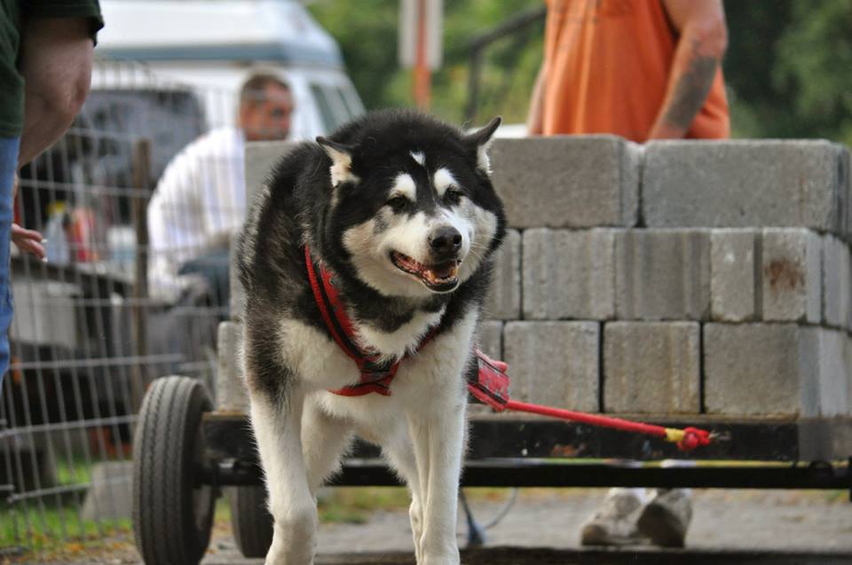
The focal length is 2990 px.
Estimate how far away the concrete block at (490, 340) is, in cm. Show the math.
Endpoints: (492, 320), (490, 357)
Real size ≈ 14.2 cm
Size in pixels = √((492 - 490)² + (357 - 320)²) = 37 px
Depth = focal length · real size / size in pixels = 2990 · 14.2 / 37 = 1147.5 cm
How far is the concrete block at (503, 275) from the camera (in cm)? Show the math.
Endpoints: (508, 230), (503, 320)
Real size ≈ 34.6 cm
Size in pixels = √((508 - 503)² + (320 - 230)²) = 90 px
Depth = focal length · real size / size in pixels = 2990 · 34.6 / 90 = 1149.5 cm
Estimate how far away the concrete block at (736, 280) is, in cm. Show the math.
Endpoints: (733, 228), (733, 321)
Real size ≈ 34.6 cm
Size in pixels = 321 - 228 = 93 px
Depth = focal length · real size / size in pixels = 2990 · 34.6 / 93 = 1112.4 cm
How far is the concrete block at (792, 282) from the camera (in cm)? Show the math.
Endpoints: (792, 227), (791, 321)
Real size ≈ 34.5 cm
Size in pixels = √((792 - 791)² + (321 - 227)²) = 94 px
Depth = focal length · real size / size in pixels = 2990 · 34.5 / 94 = 1097.4 cm
